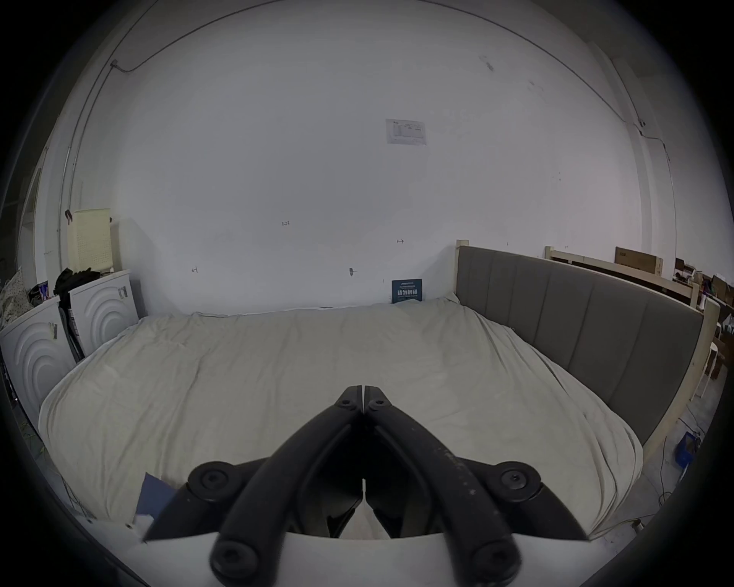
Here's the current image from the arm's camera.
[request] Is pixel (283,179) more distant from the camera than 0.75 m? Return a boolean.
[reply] true
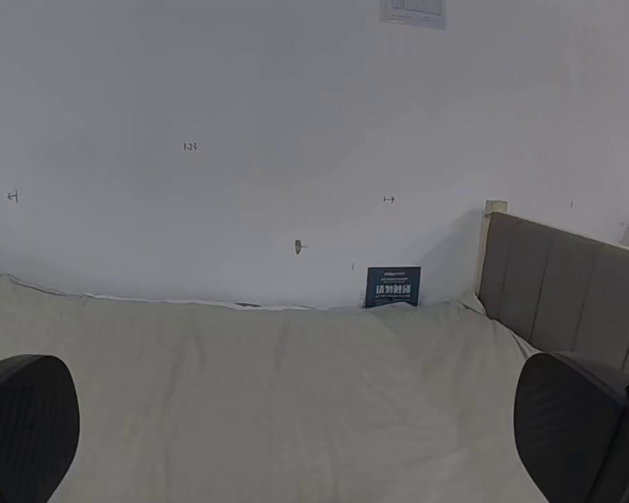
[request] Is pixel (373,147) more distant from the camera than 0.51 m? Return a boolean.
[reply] true
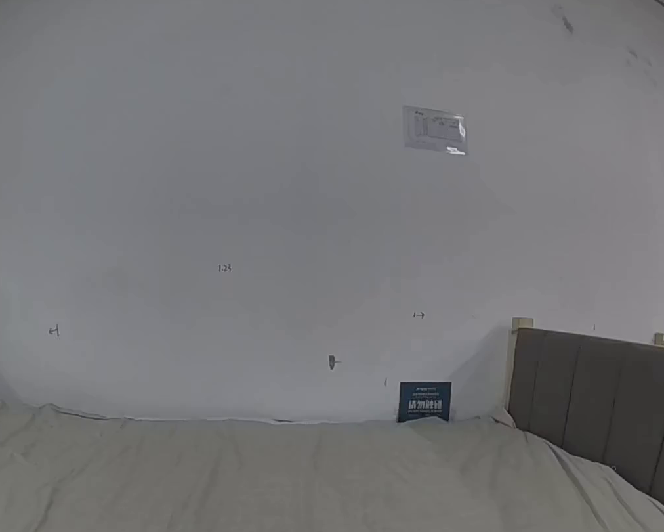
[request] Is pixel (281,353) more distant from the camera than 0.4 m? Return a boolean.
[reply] true
